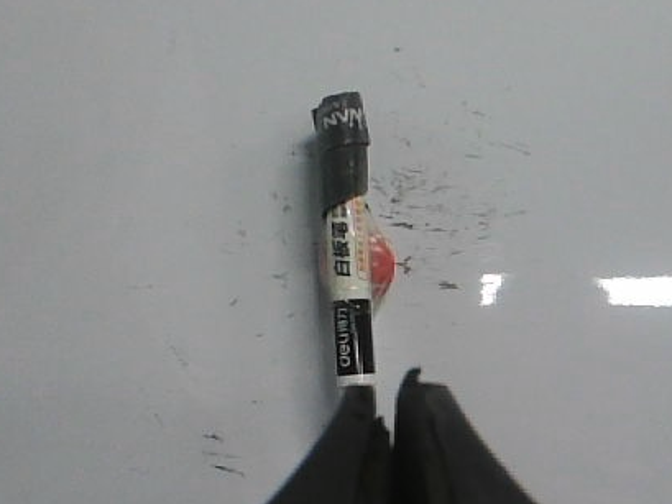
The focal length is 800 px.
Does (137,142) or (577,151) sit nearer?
(577,151)

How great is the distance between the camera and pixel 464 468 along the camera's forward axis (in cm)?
9.3

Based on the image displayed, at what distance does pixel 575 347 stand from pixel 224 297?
143mm

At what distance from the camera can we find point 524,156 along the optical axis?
0.326m

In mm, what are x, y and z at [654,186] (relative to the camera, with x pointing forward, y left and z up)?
(318, -129, 27)

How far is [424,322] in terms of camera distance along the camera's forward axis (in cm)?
32.3

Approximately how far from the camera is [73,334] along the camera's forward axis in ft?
1.112

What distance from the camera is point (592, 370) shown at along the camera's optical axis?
0.312 metres

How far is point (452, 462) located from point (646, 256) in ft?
0.814

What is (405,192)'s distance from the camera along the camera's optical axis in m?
0.330

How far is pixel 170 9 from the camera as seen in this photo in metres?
0.350

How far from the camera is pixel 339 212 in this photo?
0.306 m

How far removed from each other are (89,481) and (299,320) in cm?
10.5

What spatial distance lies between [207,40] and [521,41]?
0.432 feet

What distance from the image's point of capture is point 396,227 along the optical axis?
0.329 m

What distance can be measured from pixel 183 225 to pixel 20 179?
0.233 feet

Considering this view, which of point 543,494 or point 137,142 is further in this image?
point 137,142

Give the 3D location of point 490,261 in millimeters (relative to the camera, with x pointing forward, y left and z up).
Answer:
(323, -63, -4)

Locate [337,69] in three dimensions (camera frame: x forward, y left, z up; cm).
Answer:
(33.9, -0.1, 7.6)

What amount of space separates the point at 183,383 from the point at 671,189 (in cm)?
21.2

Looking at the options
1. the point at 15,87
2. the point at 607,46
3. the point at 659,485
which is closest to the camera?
the point at 659,485

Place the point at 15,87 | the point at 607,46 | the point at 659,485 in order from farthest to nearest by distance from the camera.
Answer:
the point at 15,87
the point at 607,46
the point at 659,485

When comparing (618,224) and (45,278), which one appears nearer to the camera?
(618,224)
